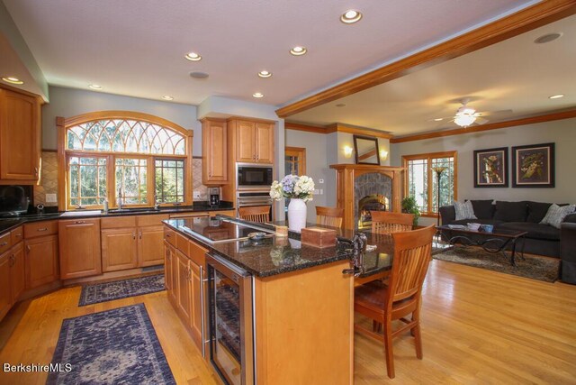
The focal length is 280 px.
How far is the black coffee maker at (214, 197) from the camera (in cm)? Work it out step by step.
Edge pixels: (213, 186), (215, 206)
Physical size ≈ 34.2 cm
Size in the image = sqrt((215 - 213)^2 + (206 - 186)^2) = 20 px
Depth = focal length * physical size / size in the image = 280 * 34.2 / 20 = 478.8 cm
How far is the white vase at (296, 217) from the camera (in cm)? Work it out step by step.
Edge pixels: (298, 198), (295, 232)
Physical size ≈ 27.6 cm
Size in the image = sqrt((298 - 295)^2 + (232 - 198)^2) = 34 px
Depth = focal length * physical size / size in the image = 280 * 27.6 / 34 = 227.3 cm
